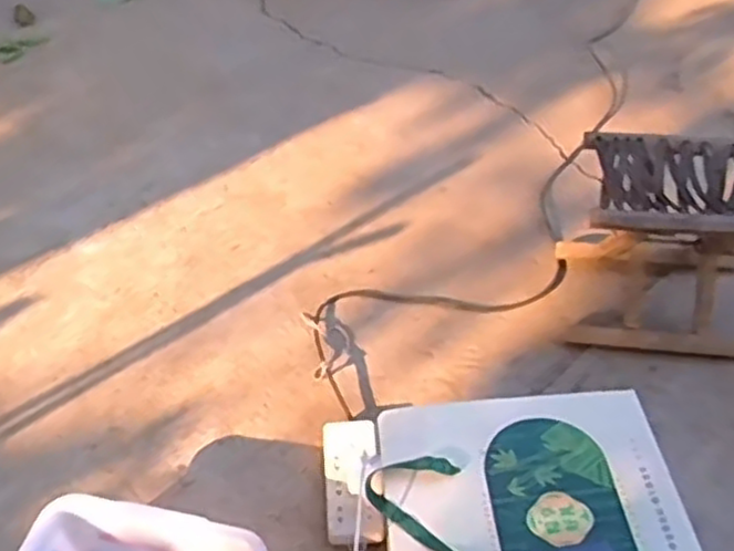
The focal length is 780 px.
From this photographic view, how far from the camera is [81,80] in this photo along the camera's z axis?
199.7cm

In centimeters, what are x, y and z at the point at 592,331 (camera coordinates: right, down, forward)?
(37.6, 9.5, 131.3)

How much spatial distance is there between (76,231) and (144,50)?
2.538 ft

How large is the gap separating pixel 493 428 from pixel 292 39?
4.884ft

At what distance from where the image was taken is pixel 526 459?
1006mm

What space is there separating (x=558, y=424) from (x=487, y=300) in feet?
1.38

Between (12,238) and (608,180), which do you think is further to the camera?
(12,238)

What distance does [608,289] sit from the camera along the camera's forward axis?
4.509 ft

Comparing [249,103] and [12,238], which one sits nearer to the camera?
[12,238]

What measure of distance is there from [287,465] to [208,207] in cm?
69.4

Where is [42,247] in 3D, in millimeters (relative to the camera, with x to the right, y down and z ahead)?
(-635, -55, 1507)

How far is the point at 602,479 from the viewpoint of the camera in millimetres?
976

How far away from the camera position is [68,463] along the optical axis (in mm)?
1137

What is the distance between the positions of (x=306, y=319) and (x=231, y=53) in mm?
1056

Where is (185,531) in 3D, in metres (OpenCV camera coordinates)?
(-0.232, 0.327, 0.964)

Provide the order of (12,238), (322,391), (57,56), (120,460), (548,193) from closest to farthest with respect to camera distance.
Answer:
(120,460) → (322,391) → (12,238) → (548,193) → (57,56)

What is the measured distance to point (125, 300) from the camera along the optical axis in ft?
4.58

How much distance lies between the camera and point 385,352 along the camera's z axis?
51.96 inches

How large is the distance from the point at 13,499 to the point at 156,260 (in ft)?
1.81

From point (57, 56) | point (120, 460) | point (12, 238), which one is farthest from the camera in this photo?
point (57, 56)

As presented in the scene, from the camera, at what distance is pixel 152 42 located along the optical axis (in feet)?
7.03

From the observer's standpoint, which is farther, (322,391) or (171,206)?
(171,206)

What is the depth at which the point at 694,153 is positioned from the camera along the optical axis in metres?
1.28
